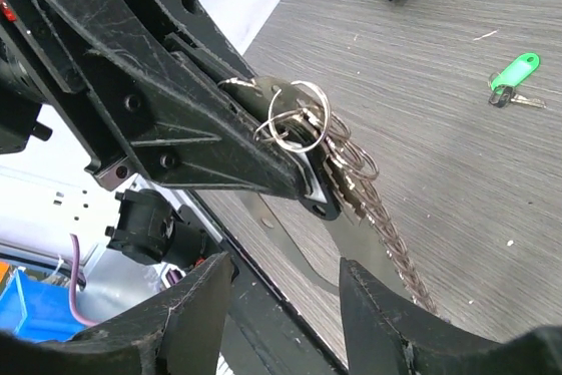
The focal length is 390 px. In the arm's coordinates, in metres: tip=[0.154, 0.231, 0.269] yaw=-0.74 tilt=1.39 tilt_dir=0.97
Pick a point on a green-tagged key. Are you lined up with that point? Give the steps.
Green-tagged key: pixel (514, 74)
Where the gripper would land if lowered vertically: (474, 350)
Offset right in the picture ~ 0.091 m
Offset up in the picture ~ 0.253 m
Picture right, in the arm's axes = (cos(yaw), sin(yaw)) = (cos(-0.74), sin(-0.74)) = (0.738, -0.674)
Picture up, in the arm's axes = (-sin(yaw), cos(yaw)) = (0.674, 0.738)
Move = offset right * picture right + offset up * picture up = 0.091 * (0.738, -0.674) + 0.253 * (0.674, 0.738) = (0.238, 0.125) m
Goal = tip + move = (0.154, 0.231) + (0.238, 0.125) = (0.392, 0.356) m
Length of the move = sqrt(0.238**2 + 0.125**2) = 0.269 m
Lined up (within 0.02 m)? 0.269 >= 0.02, so no
